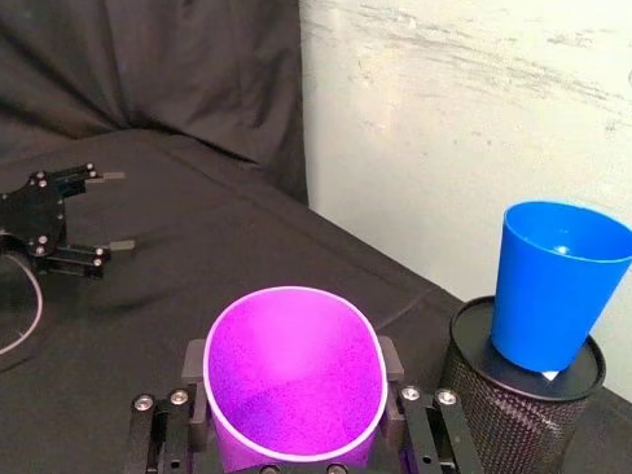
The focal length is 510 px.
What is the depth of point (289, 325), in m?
0.165
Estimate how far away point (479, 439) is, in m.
0.300
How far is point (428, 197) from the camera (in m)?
0.833
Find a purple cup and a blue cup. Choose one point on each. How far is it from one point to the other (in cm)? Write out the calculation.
Purple cup: pixel (295, 371), depth ≈ 16.9 cm
Blue cup: pixel (554, 273), depth ≈ 24.8 cm
Gap in the image plane ≈ 13.5 cm
Depth gap = 24.8 - 16.9 = 7.9 cm
Total distance = √(gap in the image plane² + depth gap²) = √(13.5² + 7.9²) = 15.6 cm
